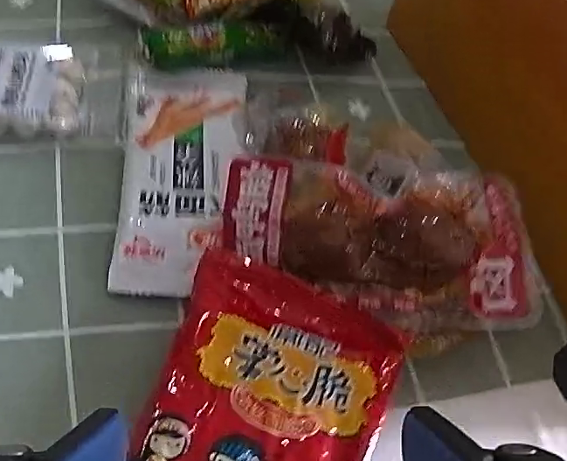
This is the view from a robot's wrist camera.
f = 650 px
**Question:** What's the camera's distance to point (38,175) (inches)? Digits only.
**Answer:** 11.4

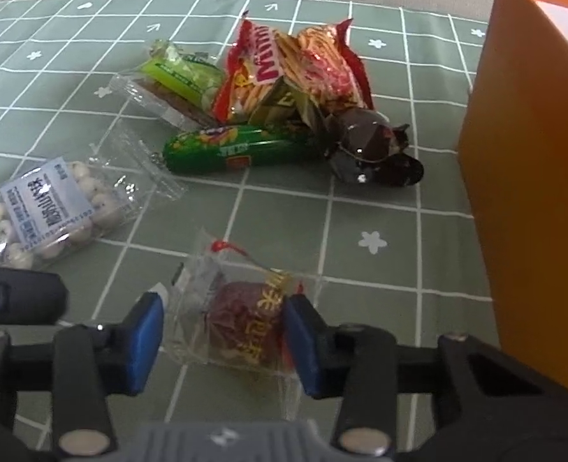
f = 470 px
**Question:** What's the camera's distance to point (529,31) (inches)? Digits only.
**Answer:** 6.7

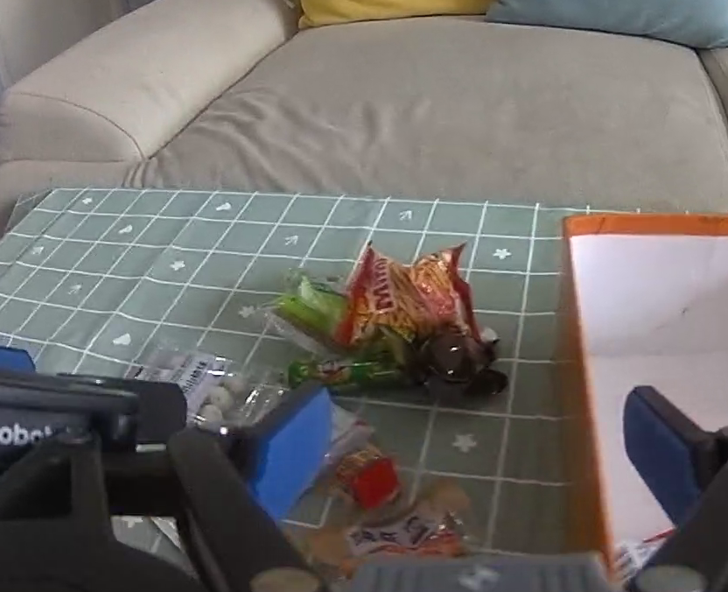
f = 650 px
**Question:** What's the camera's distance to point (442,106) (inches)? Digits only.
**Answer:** 30.2

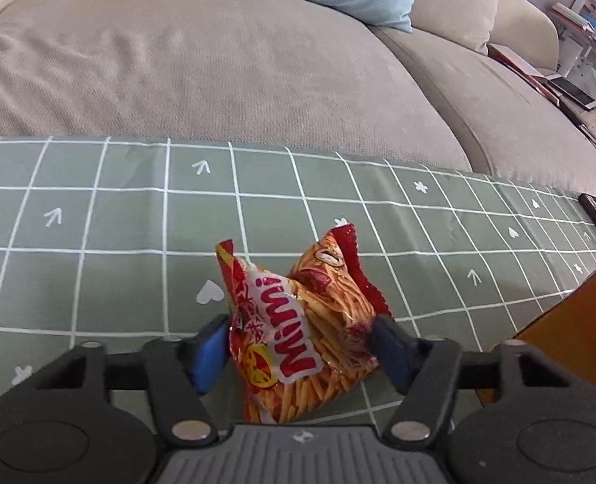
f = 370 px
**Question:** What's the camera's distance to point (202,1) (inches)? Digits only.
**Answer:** 18.2

